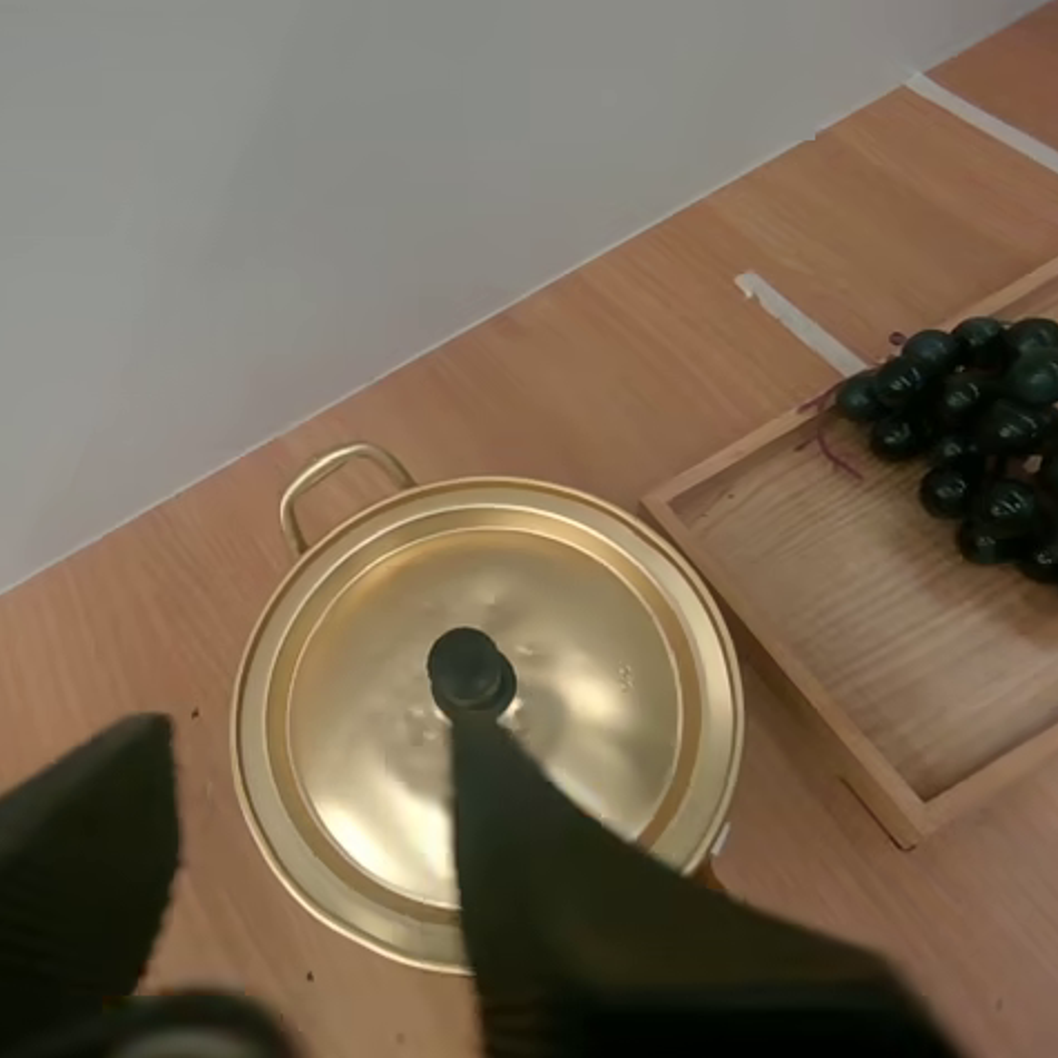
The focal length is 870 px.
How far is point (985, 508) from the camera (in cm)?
31.5
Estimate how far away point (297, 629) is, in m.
0.322
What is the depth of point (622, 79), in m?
0.393
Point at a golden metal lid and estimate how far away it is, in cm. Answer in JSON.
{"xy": [606, 627], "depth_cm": 29.8}
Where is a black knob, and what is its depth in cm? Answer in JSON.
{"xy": [468, 671], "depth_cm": 27.0}
